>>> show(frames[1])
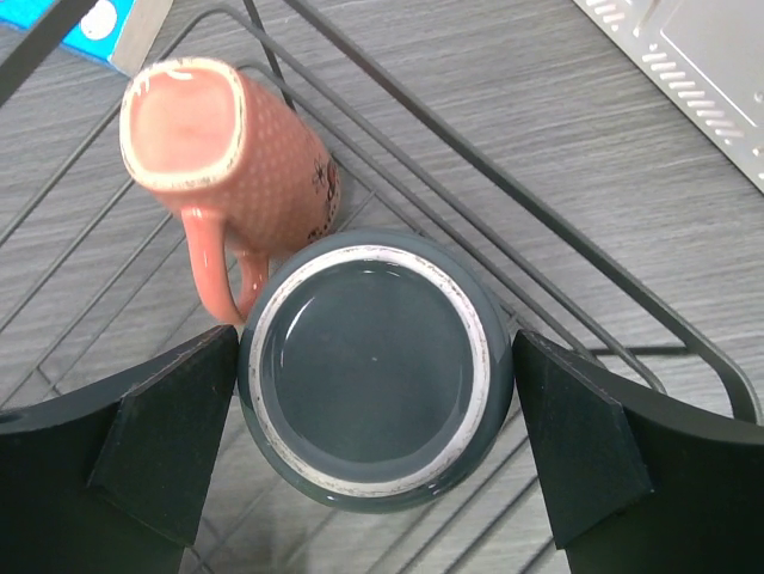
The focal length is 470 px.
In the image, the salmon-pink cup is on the left.
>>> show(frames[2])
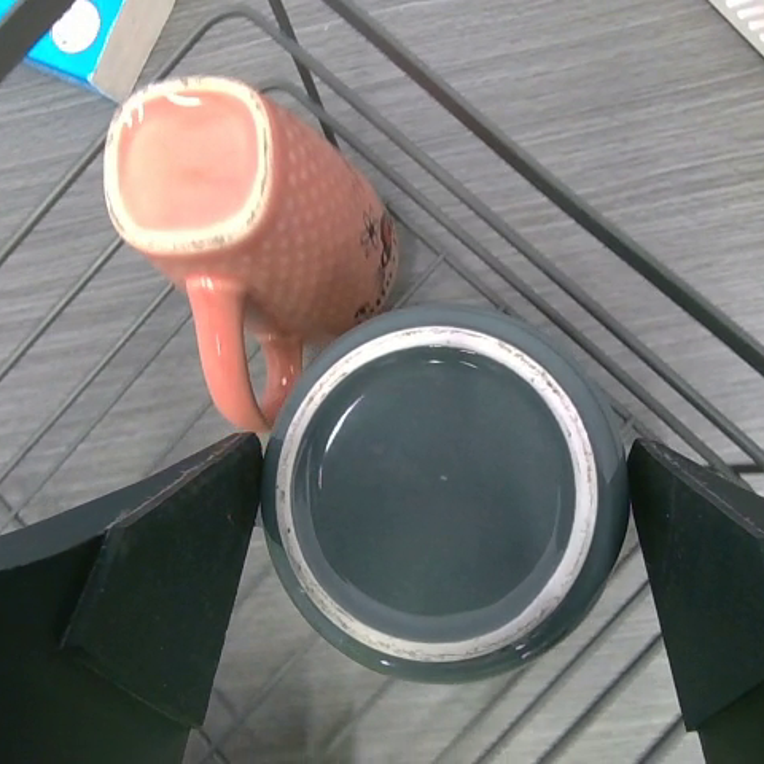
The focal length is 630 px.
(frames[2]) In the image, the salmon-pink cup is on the left.
